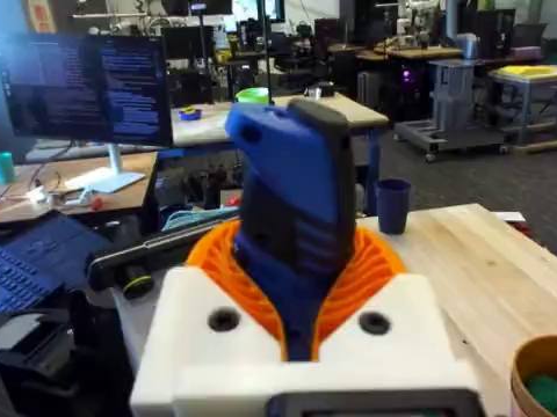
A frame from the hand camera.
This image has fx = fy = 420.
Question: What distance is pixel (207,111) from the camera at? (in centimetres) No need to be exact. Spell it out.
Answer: Two hundred seventy-eight centimetres.

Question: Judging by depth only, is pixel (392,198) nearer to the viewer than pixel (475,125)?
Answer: Yep.

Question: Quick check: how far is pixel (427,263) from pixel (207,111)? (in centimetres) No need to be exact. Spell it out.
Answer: Two hundred twenty-five centimetres.

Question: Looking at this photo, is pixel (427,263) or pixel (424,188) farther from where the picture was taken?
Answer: Pixel (424,188).

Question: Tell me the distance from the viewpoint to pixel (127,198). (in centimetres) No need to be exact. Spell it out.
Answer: One hundred forty-nine centimetres.

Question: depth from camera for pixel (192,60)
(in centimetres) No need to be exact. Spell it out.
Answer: Four hundred sixty-two centimetres.

